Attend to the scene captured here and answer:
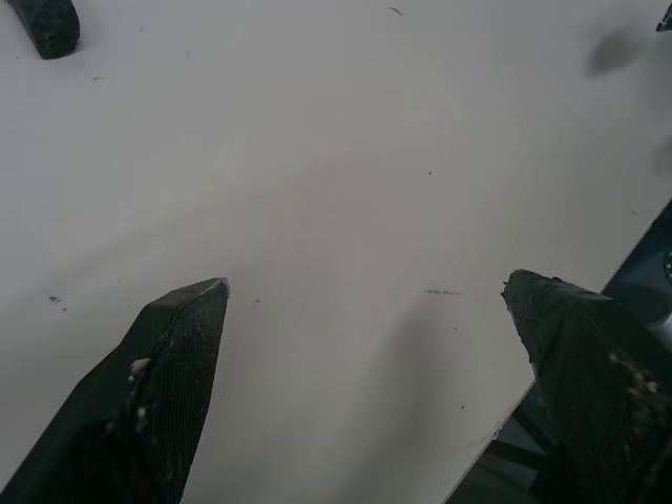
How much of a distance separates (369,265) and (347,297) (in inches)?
0.61

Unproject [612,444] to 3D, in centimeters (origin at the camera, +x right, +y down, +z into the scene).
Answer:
(4.3, 3.0, 6.4)

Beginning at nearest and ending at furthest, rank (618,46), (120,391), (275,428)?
(120,391) < (275,428) < (618,46)

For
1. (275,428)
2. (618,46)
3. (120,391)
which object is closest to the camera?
(120,391)

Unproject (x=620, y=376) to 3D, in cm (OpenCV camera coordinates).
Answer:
(4.4, 1.9, 6.3)

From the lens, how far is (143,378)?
0.061 metres

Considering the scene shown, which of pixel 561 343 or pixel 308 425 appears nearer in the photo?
pixel 561 343

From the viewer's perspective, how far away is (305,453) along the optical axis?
11.8 centimetres

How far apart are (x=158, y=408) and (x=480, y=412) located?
116 mm

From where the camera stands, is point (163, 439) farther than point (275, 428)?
No

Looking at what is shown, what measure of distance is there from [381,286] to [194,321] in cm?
8.1

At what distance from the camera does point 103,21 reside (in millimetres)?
150

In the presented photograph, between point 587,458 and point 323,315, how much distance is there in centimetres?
8.3

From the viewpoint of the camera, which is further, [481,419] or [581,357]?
[481,419]

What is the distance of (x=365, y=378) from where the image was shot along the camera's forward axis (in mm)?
134

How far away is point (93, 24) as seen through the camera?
0.148 metres

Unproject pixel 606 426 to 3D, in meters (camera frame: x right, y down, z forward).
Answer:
(0.043, 0.028, 0.065)

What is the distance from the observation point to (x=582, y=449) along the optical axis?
0.071 meters

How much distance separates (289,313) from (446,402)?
6.2 cm

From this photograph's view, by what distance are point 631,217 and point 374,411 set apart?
17.8 centimetres

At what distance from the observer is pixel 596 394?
67 millimetres

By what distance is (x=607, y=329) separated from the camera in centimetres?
6.8

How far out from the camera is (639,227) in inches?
8.42
